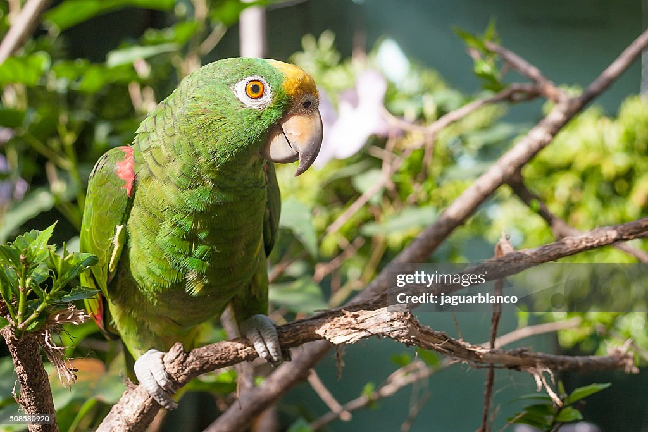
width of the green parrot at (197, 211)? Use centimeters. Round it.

~14 cm

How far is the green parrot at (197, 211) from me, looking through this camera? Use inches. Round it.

~20 in

